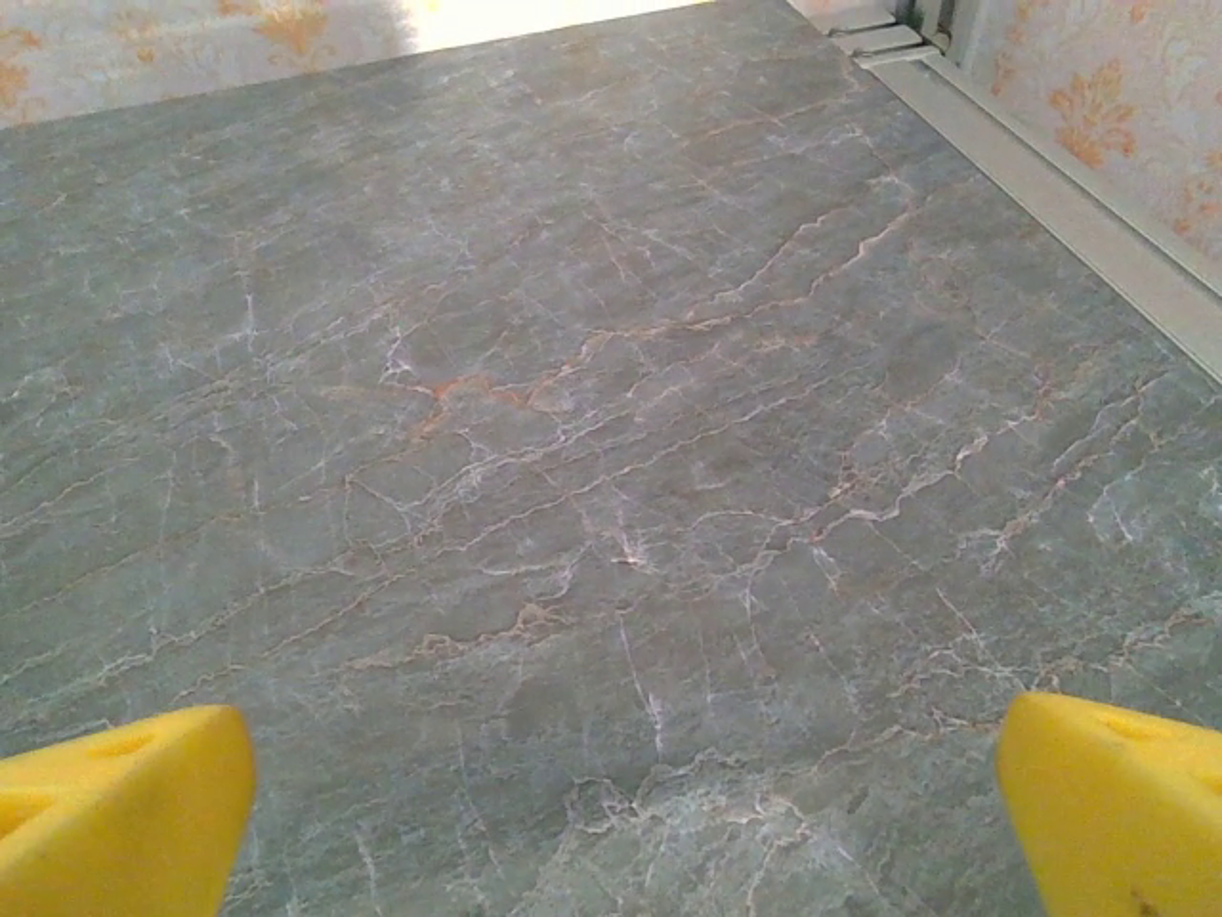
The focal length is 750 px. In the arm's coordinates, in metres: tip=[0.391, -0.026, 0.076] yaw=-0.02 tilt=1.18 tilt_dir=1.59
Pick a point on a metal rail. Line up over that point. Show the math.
Metal rail: at (1070, 191)
Going straight down, the gripper lands at: (650, 857)
Gap right in the picture: about 0.173 m
Gap up in the picture: about 0.236 m
Picture right, in the arm's axes = (cos(yaw), sin(yaw)) = (cos(-0.02), sin(-0.02)) = (1.000, -0.020)
Picture up, in the arm's axes = (-sin(yaw), cos(yaw)) = (0.020, 1.000)
Move = gap right * picture right + gap up * picture up = 0.173 * (1.000, -0.020) + 0.236 * (0.020, 1.000) = (0.178, 0.233) m
New position = tip + move = (0.391, -0.026) + (0.178, 0.233) = (0.569, 0.207) m
Length of the move = sqrt(0.178^2 + 0.233^2) = 0.293 m
Already lined up (within 0.02 m)? 0.293 >= 0.02, so no
